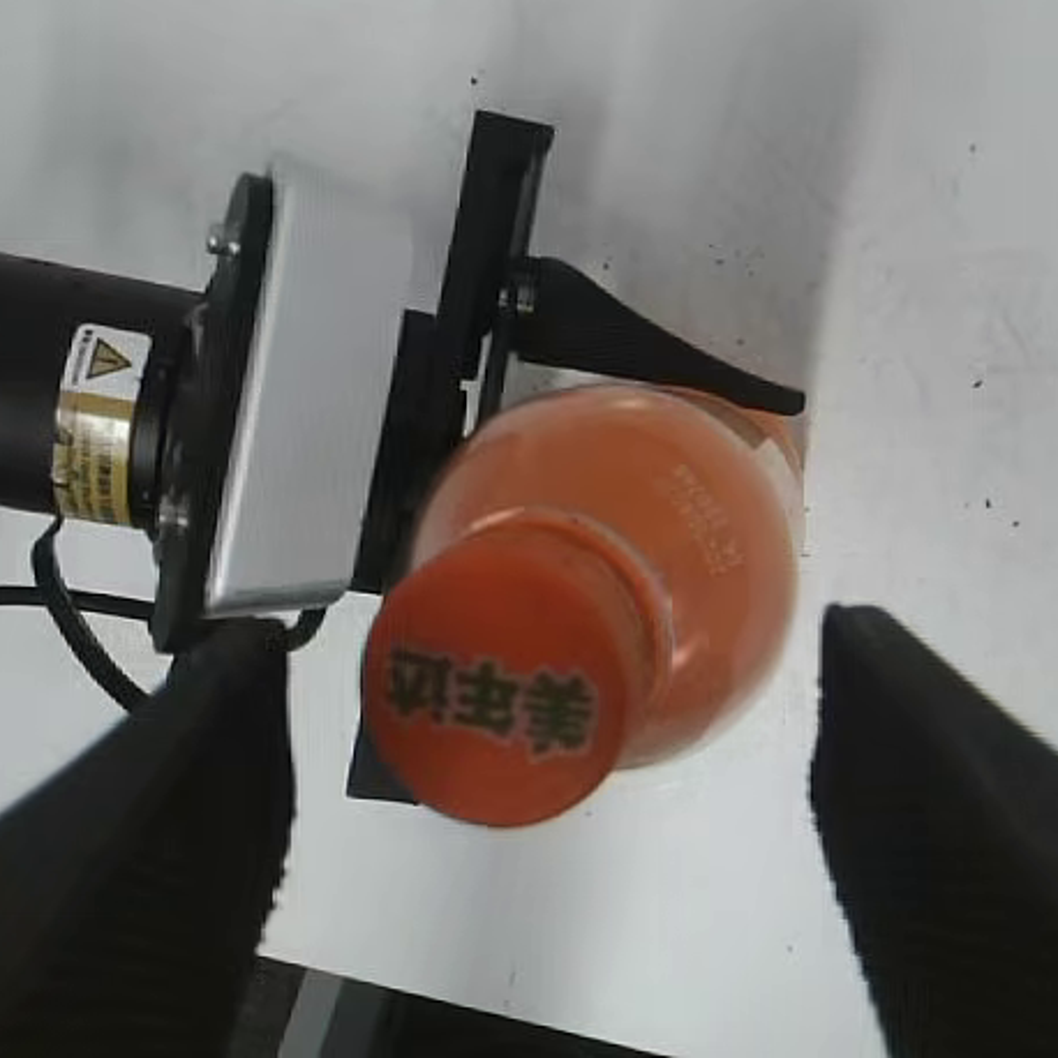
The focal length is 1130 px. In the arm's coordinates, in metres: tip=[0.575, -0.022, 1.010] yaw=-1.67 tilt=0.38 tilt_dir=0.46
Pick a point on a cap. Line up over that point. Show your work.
Cap: pixel (507, 682)
Going straight down, the gripper lands at: (555, 699)
Error right in the image ≈ -0.002 m
Error up in the image ≈ 0.005 m
Image right, in the arm's axes = (cos(yaw), sin(yaw)) = (cos(-1.67), sin(-1.67)) = (-0.099, -0.995)
Image up, in the arm's axes = (-sin(yaw), cos(yaw)) = (0.995, -0.099)
Move = error right × image right + error up × image up = -0.002 × (-0.099, -0.995) + 0.005 × (0.995, -0.099) = (0.005, 0.001) m
Goal = tip + move = (0.575, -0.022) + (0.005, 0.001) = (0.580, -0.021) m
Length of the move = √(0.005² + 0.001²) = 0.005 m
Lined up already (within 0.02 m)? 0.005 < 0.02, so yes
